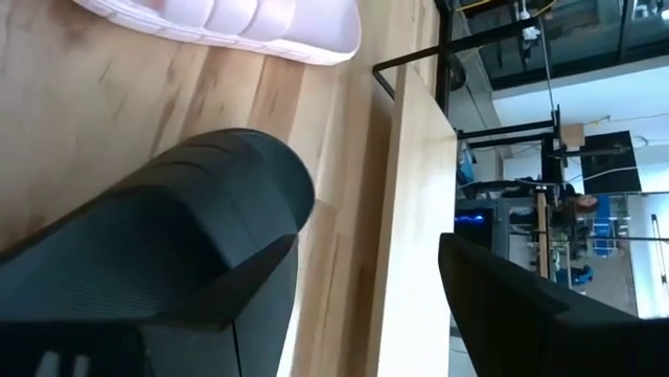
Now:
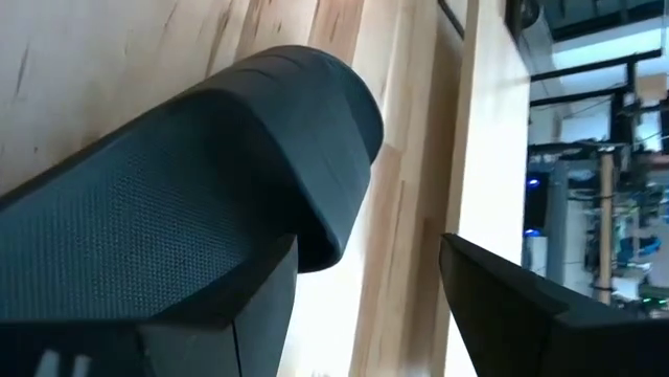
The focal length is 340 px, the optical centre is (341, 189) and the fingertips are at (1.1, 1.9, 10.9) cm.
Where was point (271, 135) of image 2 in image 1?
[198, 220]
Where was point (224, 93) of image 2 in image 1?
[156, 187]
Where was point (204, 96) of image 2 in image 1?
[138, 191]
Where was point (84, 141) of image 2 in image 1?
[29, 227]
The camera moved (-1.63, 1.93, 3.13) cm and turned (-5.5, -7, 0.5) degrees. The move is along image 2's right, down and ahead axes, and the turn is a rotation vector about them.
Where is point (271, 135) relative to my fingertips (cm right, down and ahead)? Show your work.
Match in image 1: (198, 220)
Lens distortion: small
Without the rotation = (198, 220) rotated by (5.5, 7, -0.5) degrees = (245, 188)
Parallax in y = 188 − 135 = 53 px
Pixels from centre = 188 − 189 = -1 px
Depth = (focal length × move down − pixels from centre × move ahead) ÷ parallax = (340 × 1.93 − (-1) × 3.13) ÷ 53 = (656.2 − (-3.13)) ÷ 53 = 659.33 ÷ 53 = 12.4 cm
Right of the camera = (x − centre x) × depth ÷ focal length = (271 − 341) × 12.4 ÷ 340 = -2.6 cm
Down from the camera = (y − centre y) × depth ÷ focal length = (135 − 189) × 12.4 ÷ 340 = -2.0 cm
Offset = (right, down, depth) − fingertips = (-2.6, -2.0, 12.4) − (1.1, 1.9, 10.9) = (-3.7, -3.9, 1.5) cm
Between the fingers? no
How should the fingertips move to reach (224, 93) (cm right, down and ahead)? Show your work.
Match in image 1: (156, 187)
Lens distortion: small
Without the rotation = (156, 187) rotated by (5.5, 7, -0.5) degrees = (206, 157)
Parallax in y = 157 − 93 = 64 px
Pixels from centre = 157 − 189 = -32 px
Depth = (focal length × move down − pixels from centre × move ahead) ÷ parallax = (340 × 1.93 − (-32) × 3.13) ÷ 64 = (656.2 − (-100.16)) ÷ 64 = 756.36 ÷ 64 = 11.8 cm
Right of the camera = (x − centre x) × depth ÷ focal length = (224 − 341) × 11.8 ÷ 340 = -4.1 cm
Down from the camera = (y − centre y) × depth ÷ focal length = (93 − 189) × 11.8 ÷ 340 = -3.3 cm
Offset = (right, down, depth) − fingertips = (-4.1, -3.3, 11.8) − (1.1, 1.9, 10.9) = (-5.2, -5.2, 0.9) cm
Between the fingers? no
